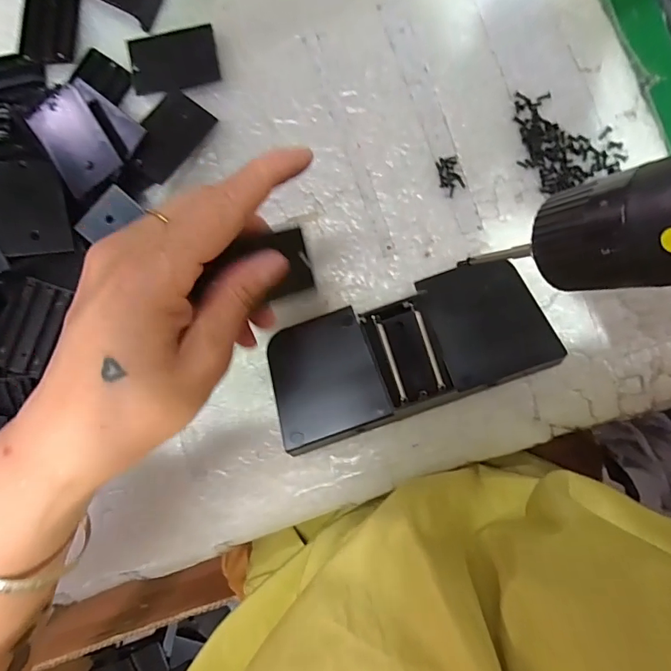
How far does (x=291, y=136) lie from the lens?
284mm

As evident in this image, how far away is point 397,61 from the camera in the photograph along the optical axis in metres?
0.28

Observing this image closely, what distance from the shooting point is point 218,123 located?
28.3cm

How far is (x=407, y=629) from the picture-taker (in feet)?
0.55

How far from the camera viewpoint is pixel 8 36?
0.29 m

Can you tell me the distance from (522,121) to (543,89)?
0.89 inches

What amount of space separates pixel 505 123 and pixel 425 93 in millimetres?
53

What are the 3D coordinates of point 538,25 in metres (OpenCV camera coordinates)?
(0.124, -0.190, 0.276)

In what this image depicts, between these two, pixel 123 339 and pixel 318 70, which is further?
pixel 318 70

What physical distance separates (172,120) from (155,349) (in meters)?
0.19

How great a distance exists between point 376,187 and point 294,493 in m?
0.20

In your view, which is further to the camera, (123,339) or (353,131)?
(353,131)

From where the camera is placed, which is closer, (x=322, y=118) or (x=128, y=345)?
(x=128, y=345)

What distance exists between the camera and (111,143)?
0.26 m

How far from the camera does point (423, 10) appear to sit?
0.28 meters

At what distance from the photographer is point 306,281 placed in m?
0.21

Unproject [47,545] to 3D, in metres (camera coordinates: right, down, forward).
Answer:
(-0.110, 0.080, 0.171)

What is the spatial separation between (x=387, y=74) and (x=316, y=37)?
0.169 ft

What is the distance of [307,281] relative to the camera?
0.21 m

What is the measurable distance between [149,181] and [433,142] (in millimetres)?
176

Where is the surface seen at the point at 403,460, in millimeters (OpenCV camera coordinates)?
(41, 76, 273)
